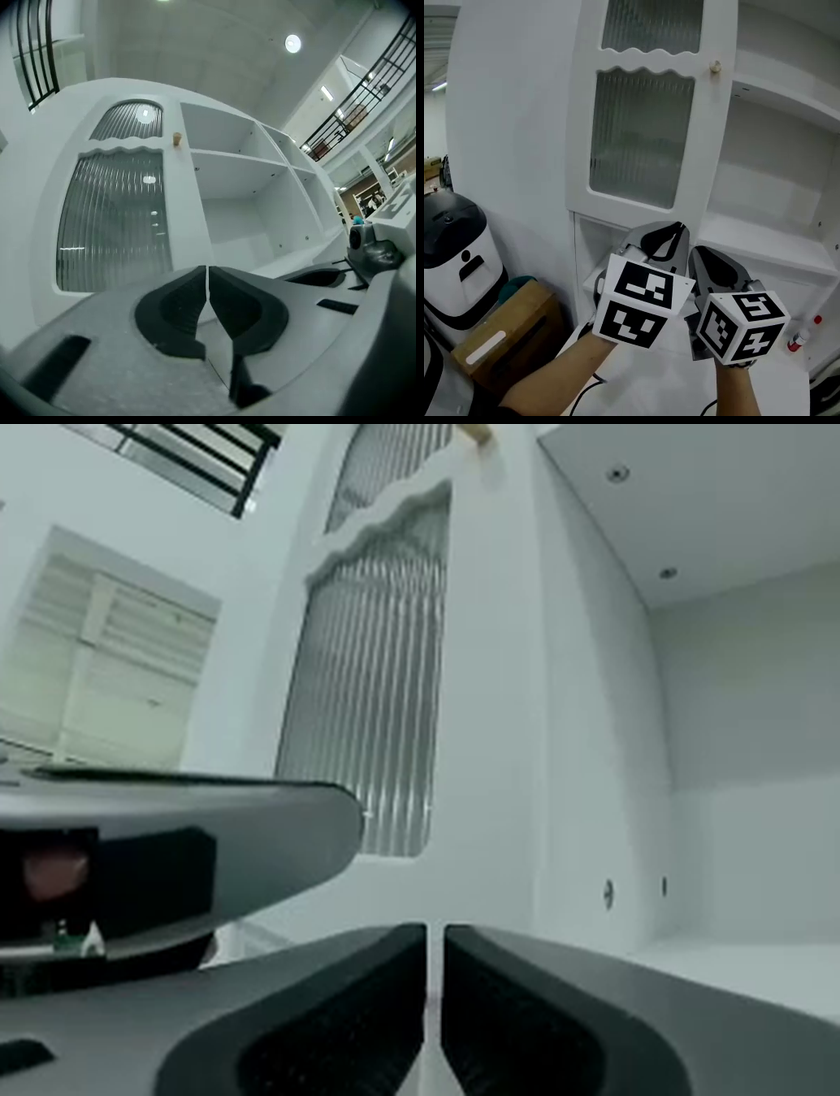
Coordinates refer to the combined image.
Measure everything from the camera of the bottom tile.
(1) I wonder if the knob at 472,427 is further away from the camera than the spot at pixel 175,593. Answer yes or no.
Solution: no
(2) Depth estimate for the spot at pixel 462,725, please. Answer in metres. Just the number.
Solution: 0.197
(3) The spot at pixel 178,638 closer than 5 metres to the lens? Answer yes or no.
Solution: yes
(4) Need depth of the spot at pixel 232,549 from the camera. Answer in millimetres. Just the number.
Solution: 1716
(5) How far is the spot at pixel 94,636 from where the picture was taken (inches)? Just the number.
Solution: 84.7
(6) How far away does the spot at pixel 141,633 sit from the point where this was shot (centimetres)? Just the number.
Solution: 217.5
